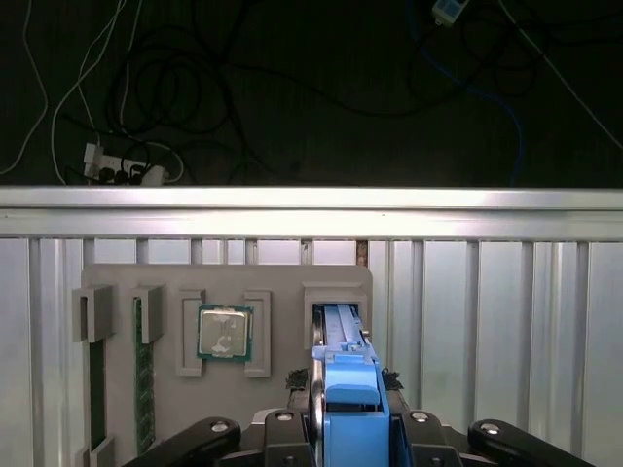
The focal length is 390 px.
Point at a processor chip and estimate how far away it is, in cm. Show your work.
Pixel: (223, 333)
Edge pixels: (198, 331), (250, 334)
Size in pixels = sqrt((250 - 198)^2 + (334 - 331)^2) = 52 px
Real size ≈ 3.6 cm
Depth = focal length * real size / size in pixels = 390 * 3.6 / 52 = 27.0 cm
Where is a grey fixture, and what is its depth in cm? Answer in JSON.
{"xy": [291, 282], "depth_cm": 27.0}
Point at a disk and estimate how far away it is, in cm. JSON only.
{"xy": [348, 413], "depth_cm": 12.4}
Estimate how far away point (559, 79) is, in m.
1.083
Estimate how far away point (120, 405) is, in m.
0.274
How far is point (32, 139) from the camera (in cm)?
111.6
